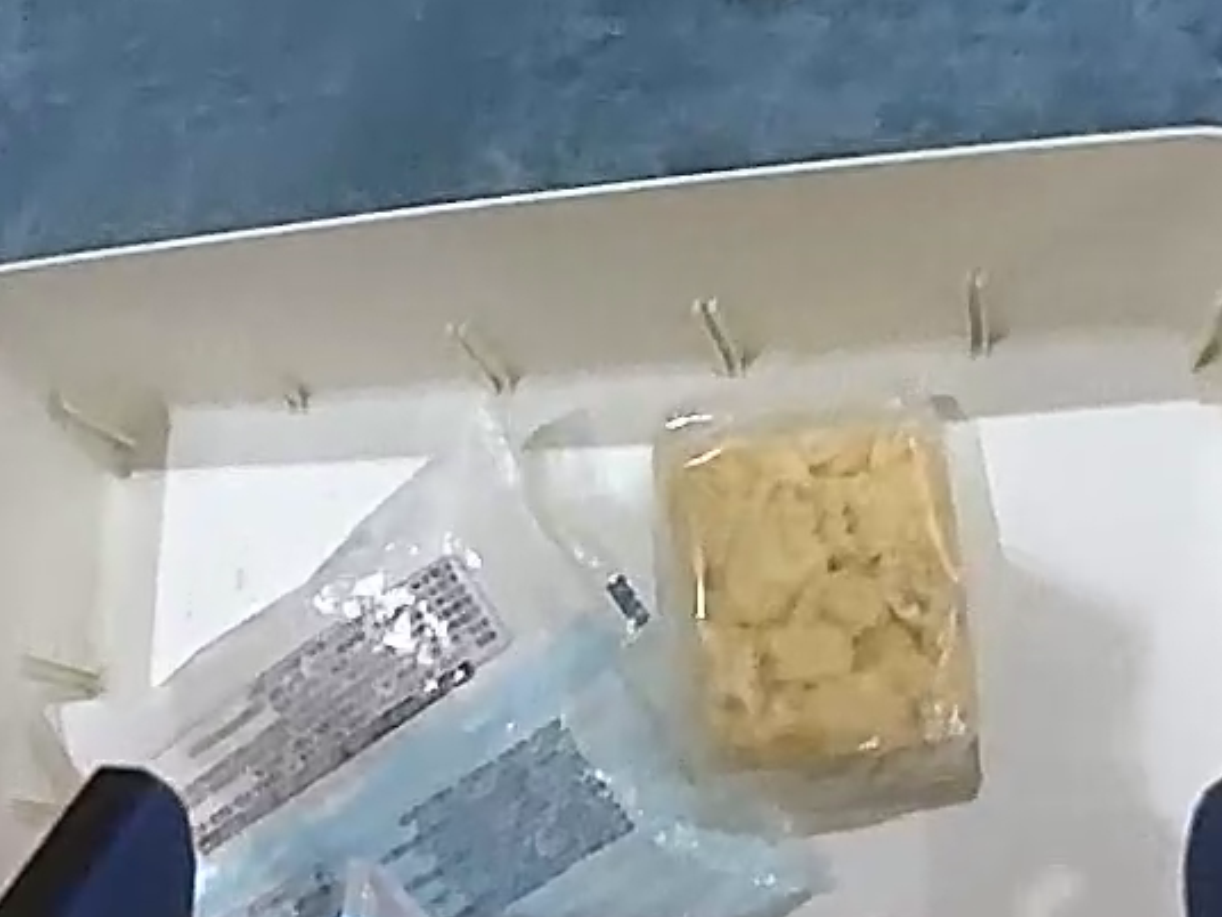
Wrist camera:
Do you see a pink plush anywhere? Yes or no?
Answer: No.
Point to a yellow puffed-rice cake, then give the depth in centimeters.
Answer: (824,630), 28.5 centimeters
